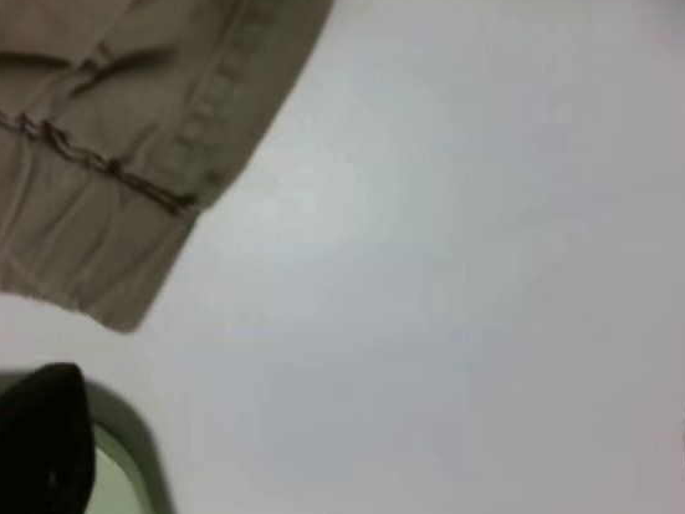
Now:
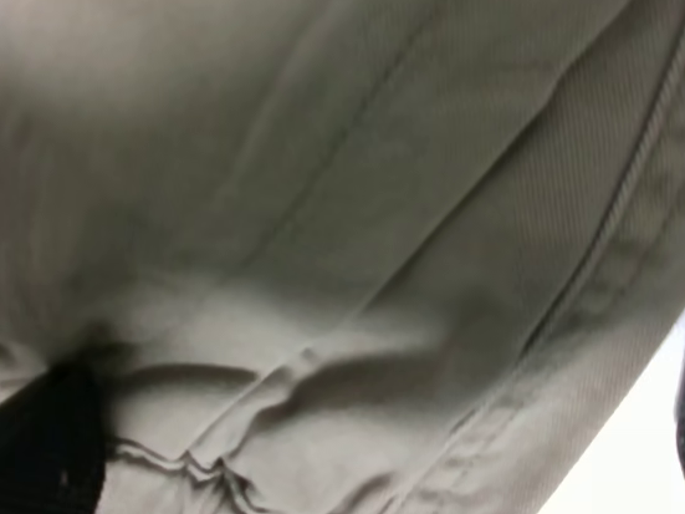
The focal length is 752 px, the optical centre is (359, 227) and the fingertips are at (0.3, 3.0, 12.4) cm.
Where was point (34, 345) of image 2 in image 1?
out of view
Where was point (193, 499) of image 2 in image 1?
[29, 147]
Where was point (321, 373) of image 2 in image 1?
[115, 64]
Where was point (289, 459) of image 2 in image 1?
[92, 114]
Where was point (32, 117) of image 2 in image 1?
out of view
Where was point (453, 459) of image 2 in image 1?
[196, 114]
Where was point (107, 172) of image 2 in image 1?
out of view
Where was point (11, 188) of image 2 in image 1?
out of view
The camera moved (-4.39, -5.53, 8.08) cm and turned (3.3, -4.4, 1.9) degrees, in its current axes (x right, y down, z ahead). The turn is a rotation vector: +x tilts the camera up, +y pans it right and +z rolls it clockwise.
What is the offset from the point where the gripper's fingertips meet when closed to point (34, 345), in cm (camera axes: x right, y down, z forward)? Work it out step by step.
In image 1: out of view, so can't triangulate
Depth ~ 12.0 cm
Right of the camera = (x - centre x) * depth / focal length = (34 - 359) * 12.0 / 752 = -5.2 cm
Down from the camera = (y - centre y) * depth / focal length = (345 - 227) * 12.0 / 752 = 1.9 cm
Offset = (right, down, depth) - fingertips = (-5.2, 1.9, 12.0) - (0.3, 3.0, 12.4) = (-5.5, -1.1, -0.4) cm
Is that point where the fingertips would close? no
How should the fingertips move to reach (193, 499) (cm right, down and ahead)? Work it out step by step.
In image 1: (29, 147)
Lens distortion: small
Without the rotation = (29, 147) rotated by (-3.3, 4.4, -1.9) degrees = (95, 202)
Disparity in y = 202 - 499 = -297 px
Pixels from centre = 202 - 227 = -25 px
Depth = (focal length * move down - pixels from centre * move ahead) / disparity = (752 * (-5.53) - (-25) * 8.08) / (-297) = (-4158.56 - (-202)) / (-297) = -3956.56 / (-297) = 13.3 cm
Right of the camera = (x - centre x) * depth / focal length = (193 - 359) * 13.3 / 752 = -2.9 cm
Down from the camera = (y - centre y) * depth / focal length = (499 - 227) * 13.3 / 752 = 4.8 cm
Offset = (right, down, depth) - fingertips = (-2.9, 4.8, 13.3) - (0.3, 3.0, 12.4) = (-3.2, 1.8, 0.9) cm
Is that point where the fingertips would close? no
